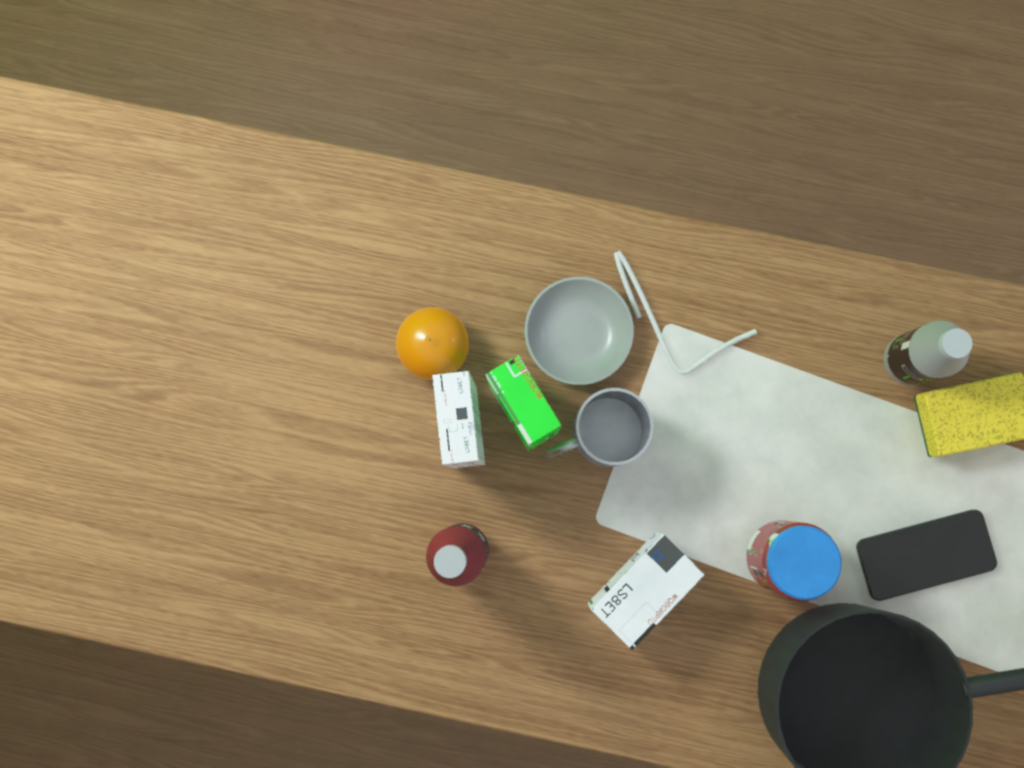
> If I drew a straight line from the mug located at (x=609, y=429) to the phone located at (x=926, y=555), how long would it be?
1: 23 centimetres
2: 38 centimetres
2
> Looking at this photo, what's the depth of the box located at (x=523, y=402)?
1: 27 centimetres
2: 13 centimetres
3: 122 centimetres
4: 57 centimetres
3
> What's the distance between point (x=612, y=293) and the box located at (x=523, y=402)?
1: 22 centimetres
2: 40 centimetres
1
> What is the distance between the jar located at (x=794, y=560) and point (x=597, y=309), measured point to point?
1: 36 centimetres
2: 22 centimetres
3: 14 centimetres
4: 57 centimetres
1
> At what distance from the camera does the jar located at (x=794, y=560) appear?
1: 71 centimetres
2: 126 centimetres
2
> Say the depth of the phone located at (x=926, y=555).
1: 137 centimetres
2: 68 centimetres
1
